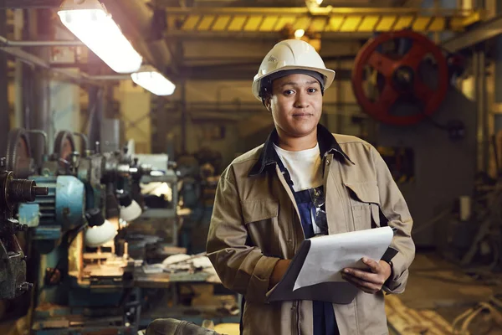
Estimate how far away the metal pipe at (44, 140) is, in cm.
284.0
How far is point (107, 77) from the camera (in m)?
4.039
